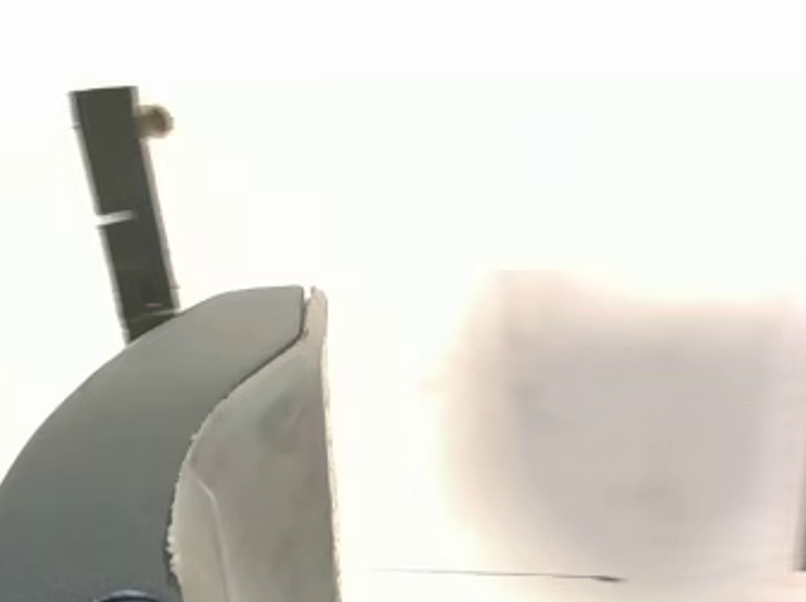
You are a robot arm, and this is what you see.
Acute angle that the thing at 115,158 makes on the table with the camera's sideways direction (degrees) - 84°
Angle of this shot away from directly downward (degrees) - 22°
